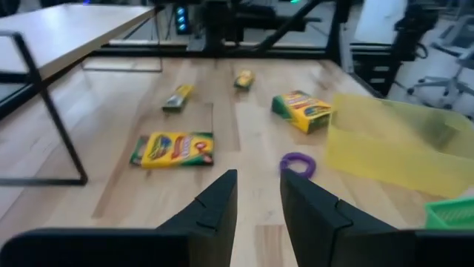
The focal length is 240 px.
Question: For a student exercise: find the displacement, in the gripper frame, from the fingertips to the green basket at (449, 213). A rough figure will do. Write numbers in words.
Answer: Twenty centimetres right, ten centimetres down and ten centimetres forward.

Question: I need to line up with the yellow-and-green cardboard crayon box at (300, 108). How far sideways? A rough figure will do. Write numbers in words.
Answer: Ten centimetres right.

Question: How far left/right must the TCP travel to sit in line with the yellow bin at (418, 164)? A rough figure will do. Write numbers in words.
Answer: Twenty-one centimetres right.

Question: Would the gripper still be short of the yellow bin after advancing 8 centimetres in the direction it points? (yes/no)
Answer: Yes.

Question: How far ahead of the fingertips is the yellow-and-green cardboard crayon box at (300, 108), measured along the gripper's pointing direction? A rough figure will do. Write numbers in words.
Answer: Thirty-two centimetres.

